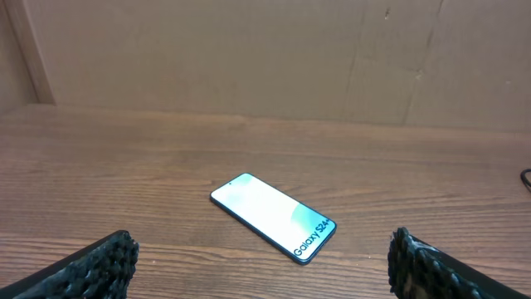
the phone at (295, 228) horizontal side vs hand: right
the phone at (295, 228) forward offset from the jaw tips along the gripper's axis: 178 millimeters
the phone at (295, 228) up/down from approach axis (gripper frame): 155 millimeters down
